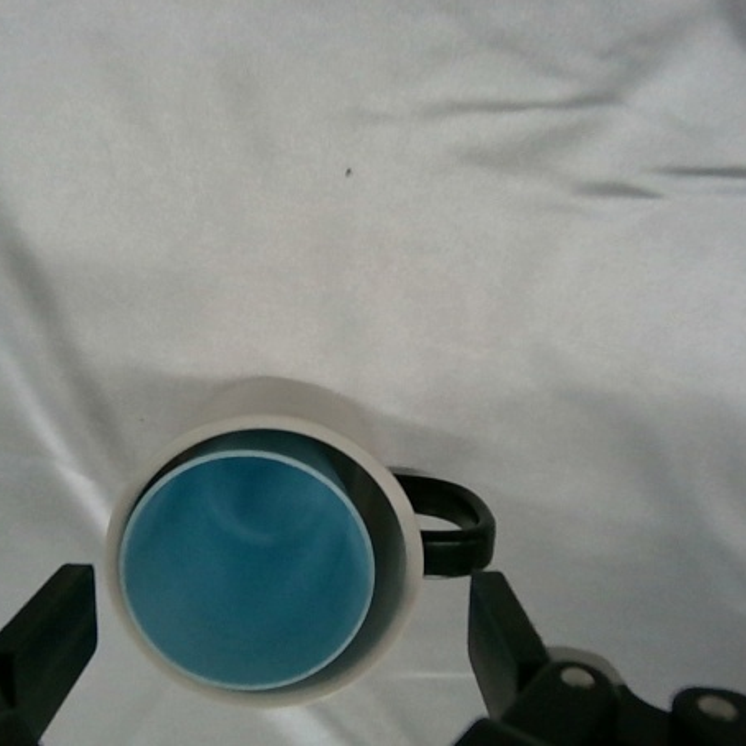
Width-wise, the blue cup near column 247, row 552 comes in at 8.4 cm.
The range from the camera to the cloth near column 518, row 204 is 25.8 cm.
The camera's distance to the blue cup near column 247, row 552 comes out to 24.8 cm.
